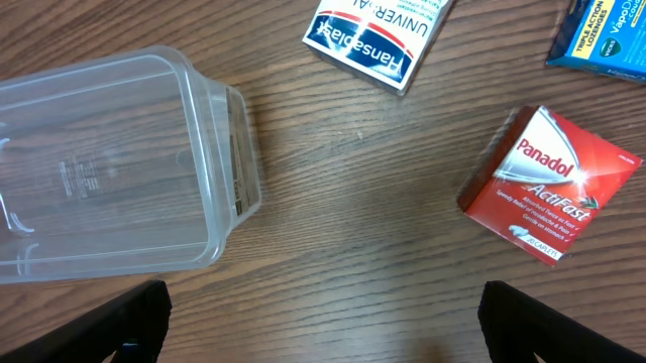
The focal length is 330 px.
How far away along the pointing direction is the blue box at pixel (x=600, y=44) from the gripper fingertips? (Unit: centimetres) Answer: 14.5
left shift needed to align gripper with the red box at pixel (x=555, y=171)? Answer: no
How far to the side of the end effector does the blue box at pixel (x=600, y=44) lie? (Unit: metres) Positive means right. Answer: 0.171
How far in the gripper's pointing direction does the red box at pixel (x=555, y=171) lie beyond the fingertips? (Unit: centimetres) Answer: 12.5
